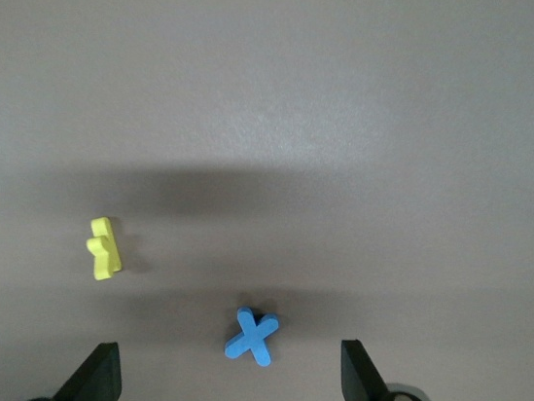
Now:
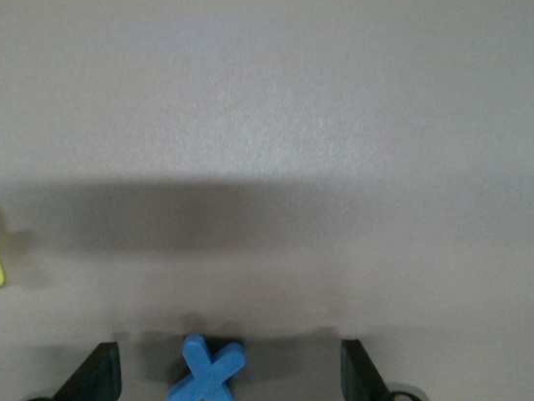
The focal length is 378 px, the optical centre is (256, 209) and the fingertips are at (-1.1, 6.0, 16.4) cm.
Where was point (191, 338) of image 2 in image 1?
[242, 309]
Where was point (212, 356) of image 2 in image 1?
[257, 321]
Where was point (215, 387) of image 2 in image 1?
[258, 342]
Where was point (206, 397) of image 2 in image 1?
[252, 348]
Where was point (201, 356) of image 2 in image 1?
[250, 321]
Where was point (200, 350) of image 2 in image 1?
[249, 317]
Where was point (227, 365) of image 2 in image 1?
[266, 327]
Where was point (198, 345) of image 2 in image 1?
[248, 313]
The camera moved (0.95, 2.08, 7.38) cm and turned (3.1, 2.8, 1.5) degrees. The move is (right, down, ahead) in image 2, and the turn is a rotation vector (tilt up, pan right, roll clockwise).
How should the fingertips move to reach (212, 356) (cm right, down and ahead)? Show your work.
Same point in image 1: (257, 321)
Lens distortion: small
Without the rotation = (257, 321) rotated by (-3.1, -2.8, -1.5) degrees = (242, 344)
Parallax in x = 242 − 212 = 30 px
Pixels from centre = 242 − 256 = -14 px
Depth = (focal length × move right − pixels from centre × move ahead) / parallax = (378 × 0.95 − (-14) × 7.38) / 30 = (359.1 − (-103.32)) / 30 = 462.42 / 30 = 15.4 cm
Right of the camera = (x − centre x) × depth / focal length = (212 − 256) × 15.4 / 378 = -1.8 cm
Down from the camera = (y − centre y) × depth / focal length = (356 − 209) × 15.4 / 378 = 6.0 cm
From the fingertips = (right, down, depth) − fingertips = (-1.8, 6.0, 15.4) − (-1.1, 6.0, 16.4) = (-0.7, 0.0, -1.0) cm
Would the fingertips close on that exact spot? yes
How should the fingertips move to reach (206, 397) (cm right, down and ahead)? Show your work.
Same point in image 1: (252, 348)
Lens distortion: small
Without the rotation = (252, 348) rotated by (-3.1, -2.8, -1.5) degrees = (237, 372)
Parallax in x = 237 − 206 = 31 px
Pixels from centre = 237 − 256 = -19 px
Depth = (focal length × move right − pixels from centre × move ahead) / parallax = (378 × 0.95 − (-19) × 7.38) / 31 = (359.1 − (-140.22)) / 31 = 499.32 / 31 = 16.1 cm
Right of the camera = (x − centre x) × depth / focal length = (206 − 256) × 16.1 / 378 = -2.1 cm
Down from the camera = (y − centre y) × depth / focal length = (397 − 209) × 16.1 / 378 = 8.0 cm
From the fingertips = (right, down, depth) − fingertips = (-2.1, 8.0, 16.1) − (-1.1, 6.0, 16.4) = (-1.0, 2.0, -0.3) cm
Would the fingertips close on that exact spot? no
